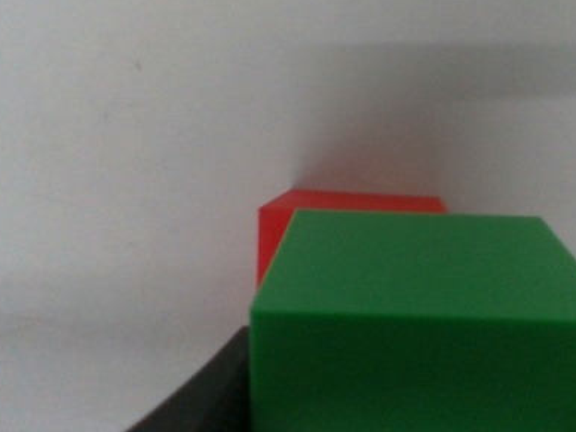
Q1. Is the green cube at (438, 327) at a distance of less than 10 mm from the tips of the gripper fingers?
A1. no

